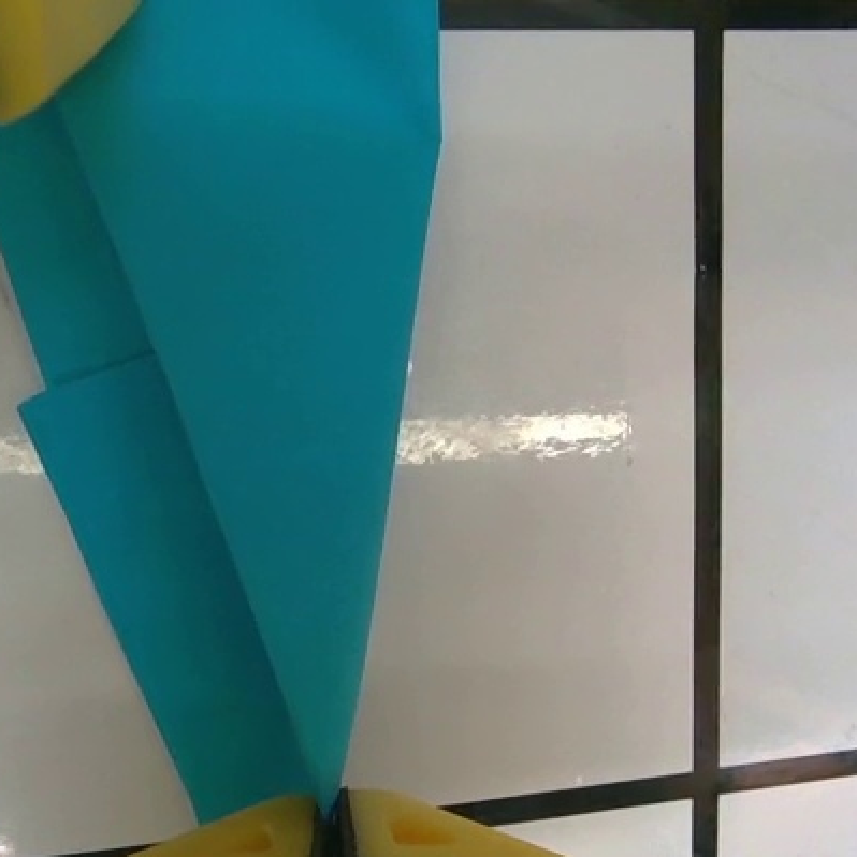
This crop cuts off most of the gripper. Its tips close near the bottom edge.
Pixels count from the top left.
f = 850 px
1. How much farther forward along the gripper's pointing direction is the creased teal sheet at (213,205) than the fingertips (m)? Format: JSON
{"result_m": 0.020}
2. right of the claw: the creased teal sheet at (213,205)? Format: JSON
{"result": false}
